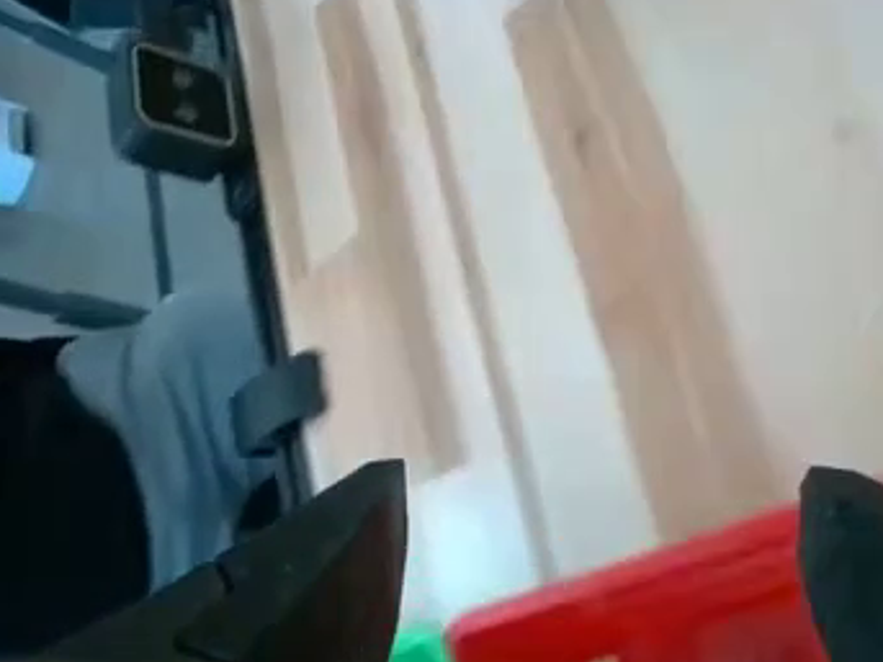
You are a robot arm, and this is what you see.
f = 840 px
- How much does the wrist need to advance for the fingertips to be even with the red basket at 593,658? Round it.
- 0.08 m.
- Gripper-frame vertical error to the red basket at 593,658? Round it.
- Down by 0.09 m.
